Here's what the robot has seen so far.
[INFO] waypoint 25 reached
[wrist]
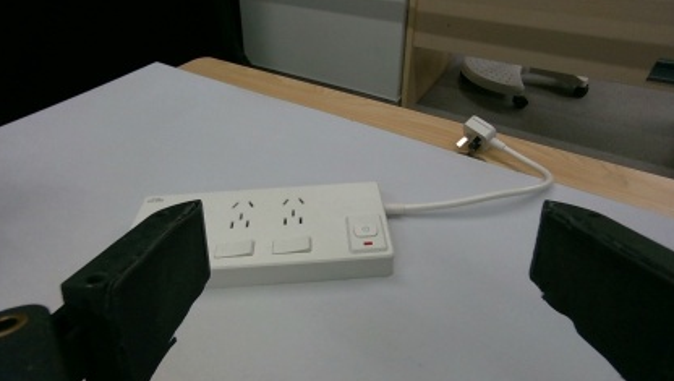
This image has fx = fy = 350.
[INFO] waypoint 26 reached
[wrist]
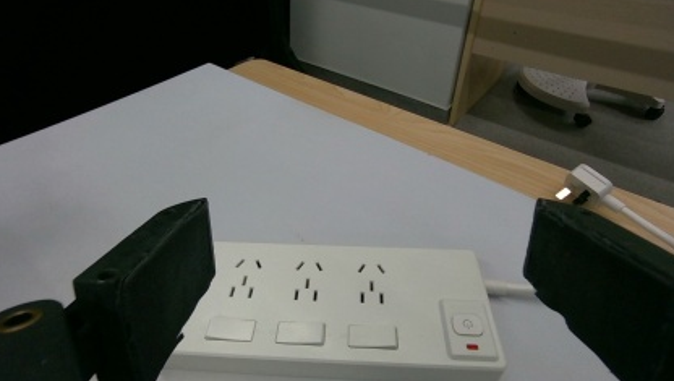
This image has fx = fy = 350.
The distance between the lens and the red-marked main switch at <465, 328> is 21.2 cm.
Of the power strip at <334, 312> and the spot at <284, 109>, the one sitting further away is the spot at <284, 109>.
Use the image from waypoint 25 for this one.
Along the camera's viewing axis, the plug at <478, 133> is 40.4 cm out.
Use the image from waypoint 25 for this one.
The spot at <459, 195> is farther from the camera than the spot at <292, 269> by 7.6 cm.
